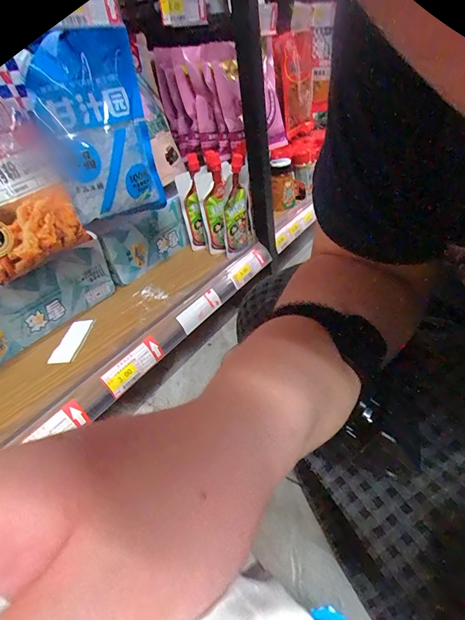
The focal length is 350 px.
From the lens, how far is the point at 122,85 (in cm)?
43.6

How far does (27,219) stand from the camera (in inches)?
15.35

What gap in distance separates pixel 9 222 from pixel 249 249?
1.352ft

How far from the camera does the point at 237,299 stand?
2.391ft

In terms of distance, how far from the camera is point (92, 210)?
0.485m

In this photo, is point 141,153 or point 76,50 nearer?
point 76,50

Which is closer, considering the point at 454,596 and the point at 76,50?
the point at 454,596

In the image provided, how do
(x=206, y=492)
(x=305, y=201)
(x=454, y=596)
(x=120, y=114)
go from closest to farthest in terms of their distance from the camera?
(x=206, y=492) → (x=454, y=596) → (x=120, y=114) → (x=305, y=201)

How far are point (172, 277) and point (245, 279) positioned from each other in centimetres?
13.7

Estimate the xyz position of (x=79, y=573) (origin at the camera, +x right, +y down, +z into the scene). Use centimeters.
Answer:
(-3.2, 5.5, 7.1)

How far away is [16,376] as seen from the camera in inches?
18.55

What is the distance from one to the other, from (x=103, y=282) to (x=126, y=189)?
0.575ft

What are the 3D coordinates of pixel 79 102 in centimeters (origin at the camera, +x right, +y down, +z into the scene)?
(-18.2, -24.8, 41.3)

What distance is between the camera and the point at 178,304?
0.559 m

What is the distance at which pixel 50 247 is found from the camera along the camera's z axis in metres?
0.425

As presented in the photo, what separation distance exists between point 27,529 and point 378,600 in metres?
0.246

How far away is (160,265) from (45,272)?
0.226 meters

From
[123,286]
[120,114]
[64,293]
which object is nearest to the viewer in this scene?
[120,114]

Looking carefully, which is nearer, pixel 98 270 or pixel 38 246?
pixel 38 246

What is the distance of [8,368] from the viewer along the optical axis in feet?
1.590

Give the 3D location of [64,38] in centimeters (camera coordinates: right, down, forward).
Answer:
(-18.3, -29.5, 37.6)

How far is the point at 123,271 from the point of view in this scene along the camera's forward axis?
0.624 m

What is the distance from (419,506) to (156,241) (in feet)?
1.888
